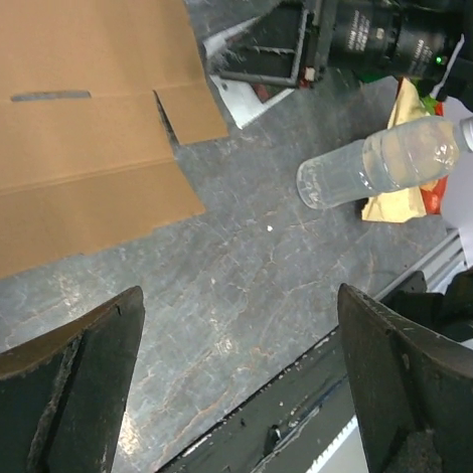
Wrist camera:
Which side of the cardboard seen at (x=40, y=126) do I nudge, right or left, so it ends up closer to the middle of the image? -> Left.
If the goal is to get the cardboard seen at (x=40, y=126) nearer the photo's vertical midline, should I tap its left or right side? -> Left.
